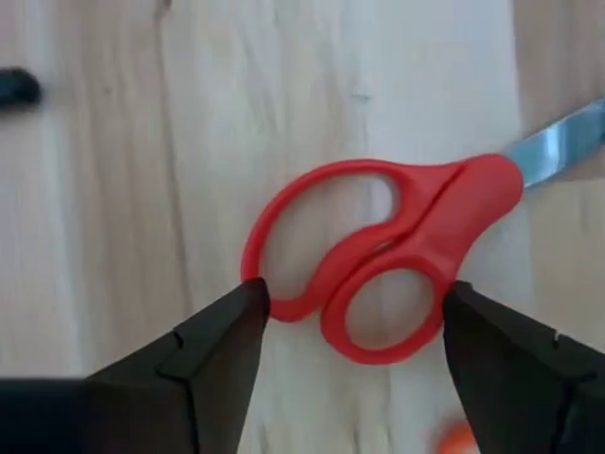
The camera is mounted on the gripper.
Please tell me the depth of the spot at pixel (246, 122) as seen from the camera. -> 107 mm
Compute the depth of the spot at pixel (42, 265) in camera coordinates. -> 110 mm
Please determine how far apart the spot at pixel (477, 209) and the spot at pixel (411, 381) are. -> 49 mm
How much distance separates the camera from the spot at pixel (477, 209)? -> 101 mm
